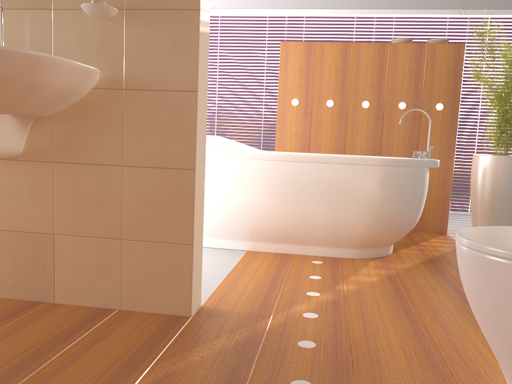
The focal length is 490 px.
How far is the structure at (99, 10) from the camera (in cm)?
164.4
